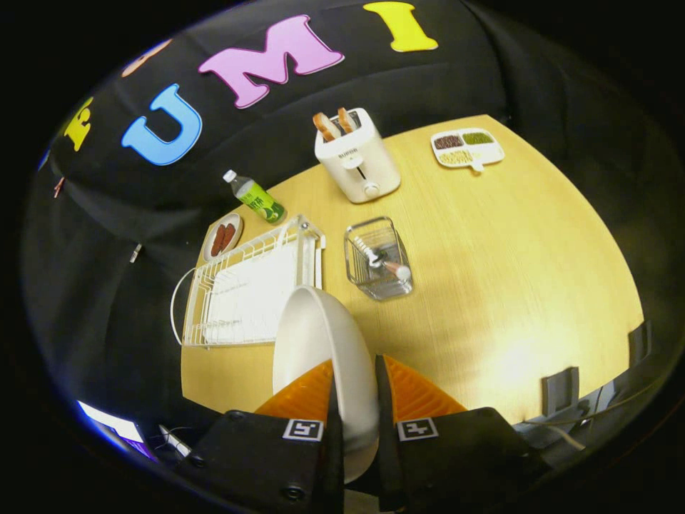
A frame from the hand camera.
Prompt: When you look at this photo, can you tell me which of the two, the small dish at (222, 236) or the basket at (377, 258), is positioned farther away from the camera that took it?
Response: The small dish.

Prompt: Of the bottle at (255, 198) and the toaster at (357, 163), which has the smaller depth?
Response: The toaster.

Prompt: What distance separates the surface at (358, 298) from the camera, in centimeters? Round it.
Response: 37 cm.

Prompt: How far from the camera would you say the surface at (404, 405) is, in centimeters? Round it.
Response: 8 cm.

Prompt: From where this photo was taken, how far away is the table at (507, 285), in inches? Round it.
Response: 10 in.

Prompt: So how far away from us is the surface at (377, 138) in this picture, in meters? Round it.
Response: 0.37 m.

